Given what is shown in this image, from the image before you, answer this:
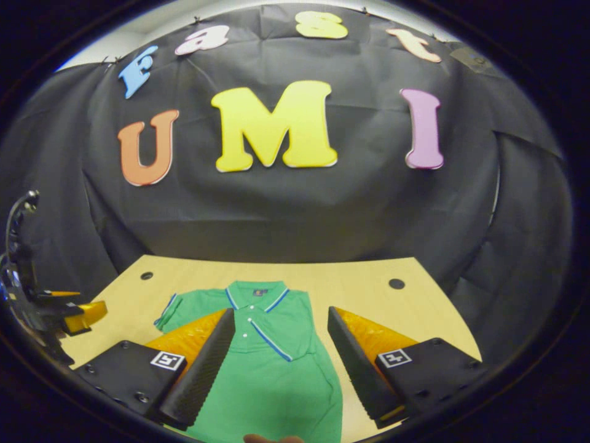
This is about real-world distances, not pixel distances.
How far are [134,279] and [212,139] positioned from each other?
24.81 inches

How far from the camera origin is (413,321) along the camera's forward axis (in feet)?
1.20

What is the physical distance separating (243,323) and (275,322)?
0.08 m

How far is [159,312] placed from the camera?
15.35 inches

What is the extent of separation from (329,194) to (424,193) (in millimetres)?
331

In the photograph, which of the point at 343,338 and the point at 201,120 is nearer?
the point at 343,338

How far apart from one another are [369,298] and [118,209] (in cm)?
102.9

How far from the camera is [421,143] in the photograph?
47.0 cm

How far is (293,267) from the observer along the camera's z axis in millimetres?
650

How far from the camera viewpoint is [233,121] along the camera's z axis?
49.9 centimetres

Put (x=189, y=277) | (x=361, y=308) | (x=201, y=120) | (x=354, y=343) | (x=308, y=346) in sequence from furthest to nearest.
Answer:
(x=189, y=277), (x=201, y=120), (x=361, y=308), (x=308, y=346), (x=354, y=343)

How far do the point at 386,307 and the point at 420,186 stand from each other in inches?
16.78

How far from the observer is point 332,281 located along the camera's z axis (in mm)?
570

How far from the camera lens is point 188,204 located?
1.934 feet

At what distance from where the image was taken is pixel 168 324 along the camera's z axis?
35.8 cm

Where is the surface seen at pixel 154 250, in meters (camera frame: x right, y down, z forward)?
(-0.597, 0.139, 0.675)

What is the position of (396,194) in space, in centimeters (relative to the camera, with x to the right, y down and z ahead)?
(31.7, -9.7, 54.6)

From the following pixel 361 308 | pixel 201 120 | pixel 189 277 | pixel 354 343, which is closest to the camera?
pixel 354 343

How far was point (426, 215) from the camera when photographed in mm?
564

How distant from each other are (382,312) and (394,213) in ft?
1.12

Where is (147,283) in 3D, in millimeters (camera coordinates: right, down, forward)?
(-507, 243, 508)

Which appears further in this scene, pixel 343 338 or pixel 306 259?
pixel 306 259

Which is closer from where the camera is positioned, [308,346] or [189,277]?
[308,346]
